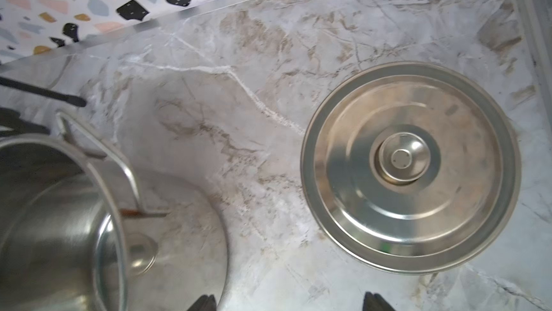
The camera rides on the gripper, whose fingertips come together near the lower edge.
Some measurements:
Question: How far in front of the tool tip does the lid seen at x=409, y=163 sit along the approach axis, ignoring sideways offset (centimetres)?
Answer: 19.4

Question: is the lid seen at x=409, y=163 on the gripper's right side
Reply YES or NO.
Answer: YES

